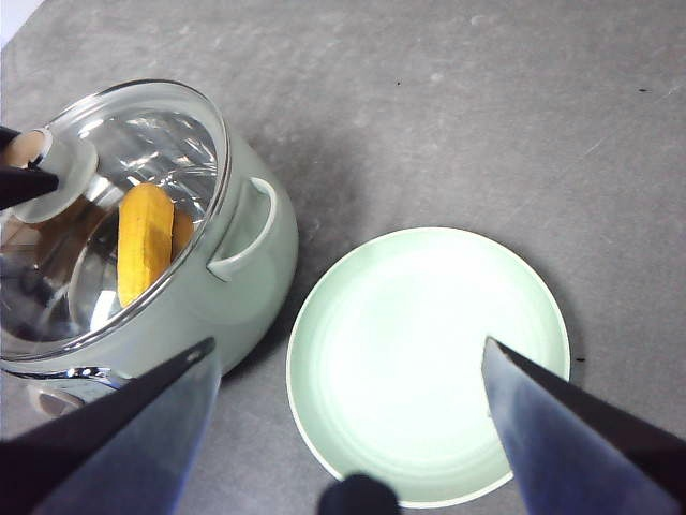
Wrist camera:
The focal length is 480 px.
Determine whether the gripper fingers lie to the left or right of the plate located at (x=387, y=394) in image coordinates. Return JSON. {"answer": "left"}
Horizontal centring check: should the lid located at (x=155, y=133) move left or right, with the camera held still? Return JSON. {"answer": "right"}
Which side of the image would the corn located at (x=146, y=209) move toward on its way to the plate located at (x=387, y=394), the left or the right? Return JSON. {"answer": "right"}
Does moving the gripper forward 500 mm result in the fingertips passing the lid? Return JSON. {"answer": true}
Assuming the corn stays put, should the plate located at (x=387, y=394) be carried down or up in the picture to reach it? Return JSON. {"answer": "up"}
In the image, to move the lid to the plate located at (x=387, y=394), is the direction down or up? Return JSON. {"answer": "down"}
